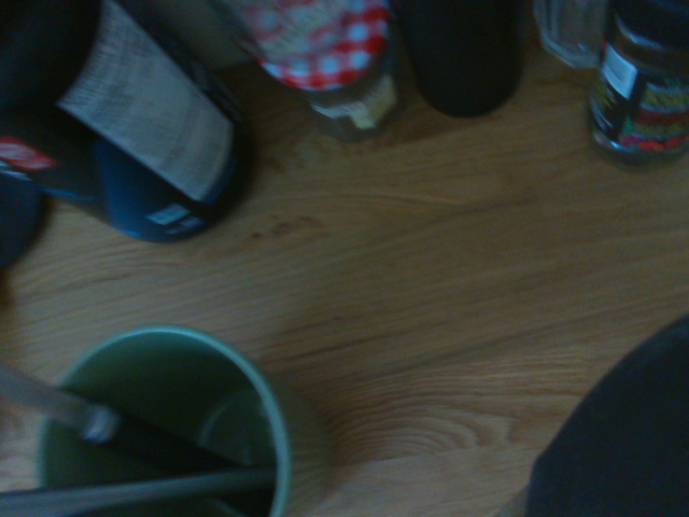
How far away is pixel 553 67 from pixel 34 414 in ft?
1.323

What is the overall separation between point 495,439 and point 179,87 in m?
0.264

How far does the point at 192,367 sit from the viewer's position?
33.9 centimetres

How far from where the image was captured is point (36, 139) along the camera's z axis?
0.316m

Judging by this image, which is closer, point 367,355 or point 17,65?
point 17,65

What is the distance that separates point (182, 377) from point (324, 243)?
4.98 inches

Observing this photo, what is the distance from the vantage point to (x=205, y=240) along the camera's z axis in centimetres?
44.0

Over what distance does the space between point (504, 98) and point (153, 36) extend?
0.697 ft

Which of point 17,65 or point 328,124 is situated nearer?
point 17,65

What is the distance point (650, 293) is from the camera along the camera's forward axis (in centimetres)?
36.7

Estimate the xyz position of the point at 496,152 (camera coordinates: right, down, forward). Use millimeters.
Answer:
(94, -63, 409)

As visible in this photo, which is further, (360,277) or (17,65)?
(360,277)

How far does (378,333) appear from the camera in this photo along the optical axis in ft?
1.298

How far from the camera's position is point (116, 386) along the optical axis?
30.9 centimetres

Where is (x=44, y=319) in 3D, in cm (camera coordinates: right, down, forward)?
(-20.6, 4.6, 45.0)

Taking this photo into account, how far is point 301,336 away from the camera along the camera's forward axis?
16.05 inches

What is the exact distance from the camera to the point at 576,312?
1.219 ft

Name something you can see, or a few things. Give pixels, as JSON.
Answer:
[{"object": "red-checked jar lid", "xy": [311, 38]}]
